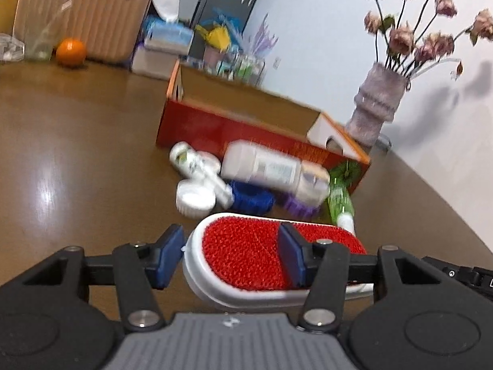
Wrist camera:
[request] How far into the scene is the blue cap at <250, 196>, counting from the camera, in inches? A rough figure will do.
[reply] 13 in.
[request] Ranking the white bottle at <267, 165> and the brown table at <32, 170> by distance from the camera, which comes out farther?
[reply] The white bottle is further away.
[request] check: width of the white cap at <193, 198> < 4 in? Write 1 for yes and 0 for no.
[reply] 1
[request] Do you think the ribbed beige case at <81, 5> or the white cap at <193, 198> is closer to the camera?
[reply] The white cap is closer to the camera.
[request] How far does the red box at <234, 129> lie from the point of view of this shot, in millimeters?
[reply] Depth: 386 mm.
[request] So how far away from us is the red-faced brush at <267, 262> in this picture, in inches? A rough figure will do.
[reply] It's 5 in away.
